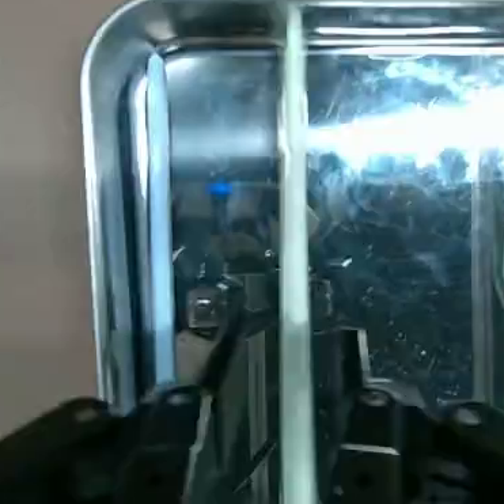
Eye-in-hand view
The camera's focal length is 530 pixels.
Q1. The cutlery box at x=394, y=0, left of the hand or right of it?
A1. Right, as far as I can tell.

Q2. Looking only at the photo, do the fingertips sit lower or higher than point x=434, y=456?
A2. The fingertips are higher in the photo.

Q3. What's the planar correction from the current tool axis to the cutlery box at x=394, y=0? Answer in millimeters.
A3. It's 31 mm right and 107 mm up in the gripper's frame.

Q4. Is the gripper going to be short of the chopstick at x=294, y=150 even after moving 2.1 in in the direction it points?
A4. no

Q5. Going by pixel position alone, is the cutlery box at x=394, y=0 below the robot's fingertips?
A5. No.

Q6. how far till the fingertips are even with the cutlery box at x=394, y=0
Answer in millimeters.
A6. The cutlery box at x=394, y=0 is 27 mm ahead.

